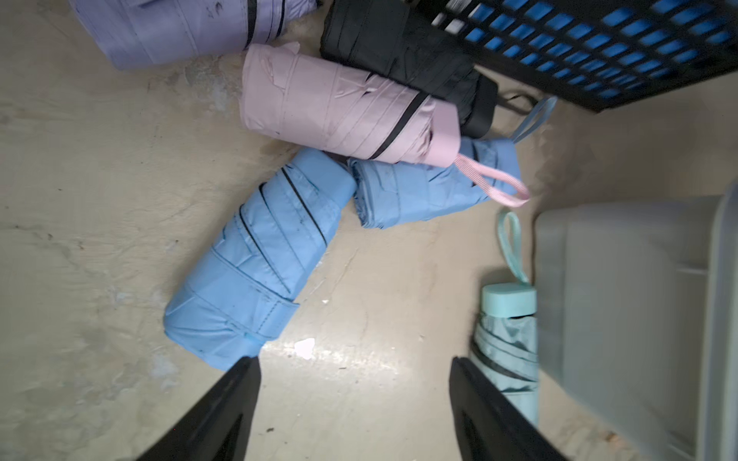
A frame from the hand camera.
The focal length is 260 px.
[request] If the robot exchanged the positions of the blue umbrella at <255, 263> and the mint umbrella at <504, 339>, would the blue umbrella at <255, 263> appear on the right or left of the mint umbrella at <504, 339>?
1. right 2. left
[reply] 1
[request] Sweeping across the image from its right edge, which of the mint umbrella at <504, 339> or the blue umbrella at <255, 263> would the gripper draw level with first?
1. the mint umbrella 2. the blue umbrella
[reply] 1
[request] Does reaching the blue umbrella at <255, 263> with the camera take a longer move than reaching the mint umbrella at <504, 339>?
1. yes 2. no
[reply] 2
